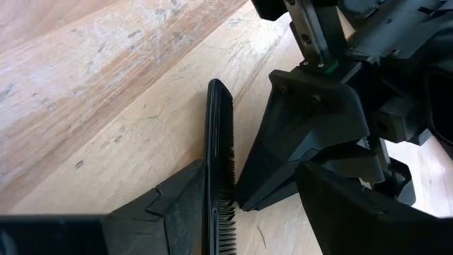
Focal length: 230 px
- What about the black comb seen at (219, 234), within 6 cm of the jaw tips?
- Yes.
